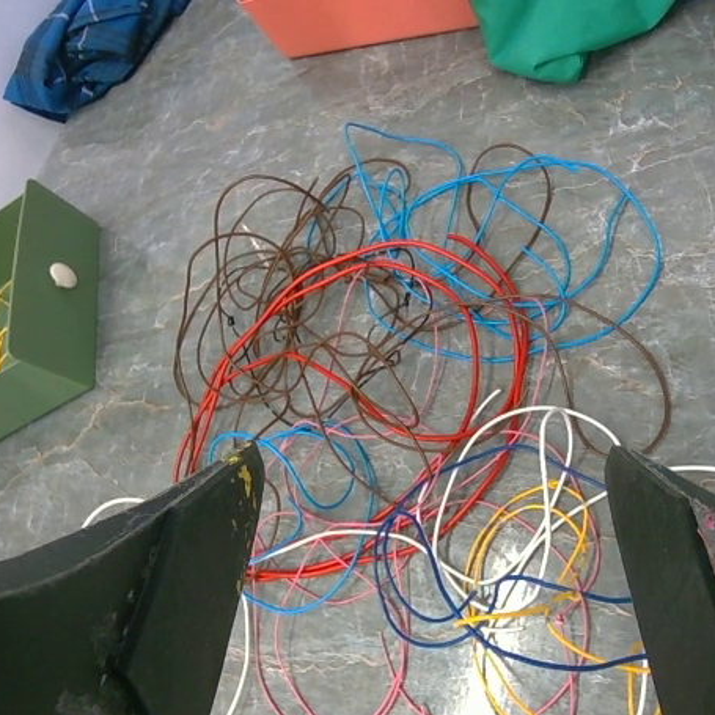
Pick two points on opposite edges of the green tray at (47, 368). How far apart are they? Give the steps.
True size ≈ 19.9 cm
Opposite edges: (20, 197), (20, 428)
Size in pixels = 428 - 197 = 231 px
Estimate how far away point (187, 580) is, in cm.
10.5
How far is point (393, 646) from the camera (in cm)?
29.8
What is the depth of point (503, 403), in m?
0.320
